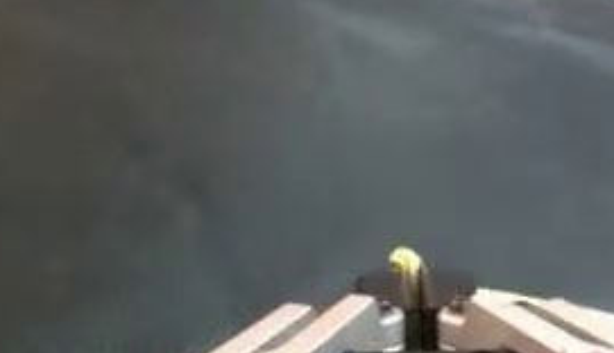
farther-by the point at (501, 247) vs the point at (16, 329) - 2.1 inches.
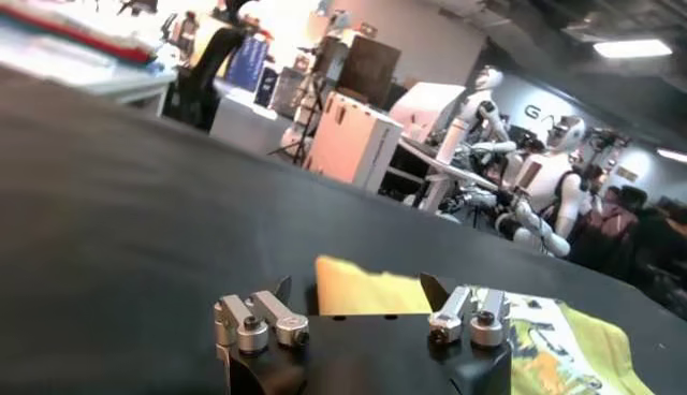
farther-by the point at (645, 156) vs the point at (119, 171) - 231.3 inches.
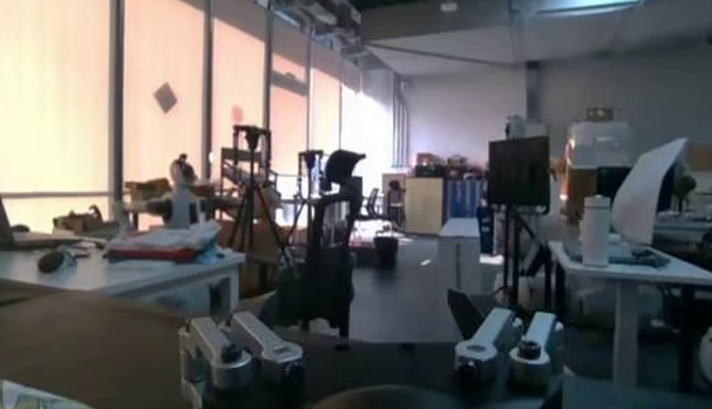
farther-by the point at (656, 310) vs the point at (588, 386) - 112.8 inches.
